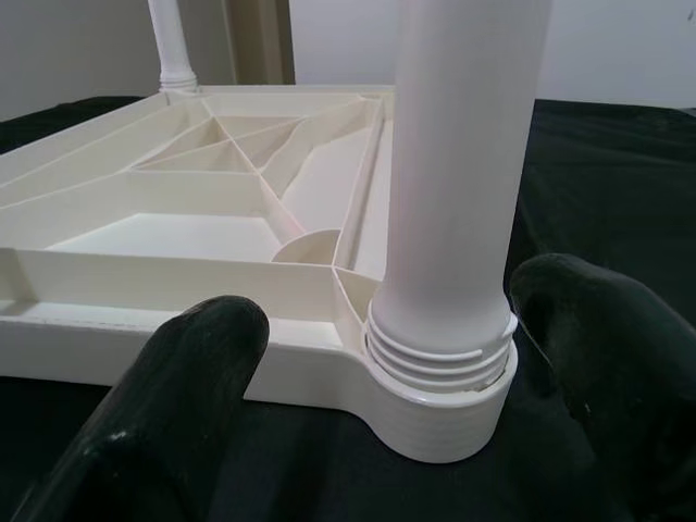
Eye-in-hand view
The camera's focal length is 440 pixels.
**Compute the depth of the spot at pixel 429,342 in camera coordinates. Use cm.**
I'd say 12.3 cm.

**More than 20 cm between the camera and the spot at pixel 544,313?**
Nope

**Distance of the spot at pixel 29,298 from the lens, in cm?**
19.1 cm or so.

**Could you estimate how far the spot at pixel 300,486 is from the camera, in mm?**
About 135 mm.

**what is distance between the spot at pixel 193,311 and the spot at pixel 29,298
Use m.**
About 0.156 m.

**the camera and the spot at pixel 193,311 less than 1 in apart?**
Nope

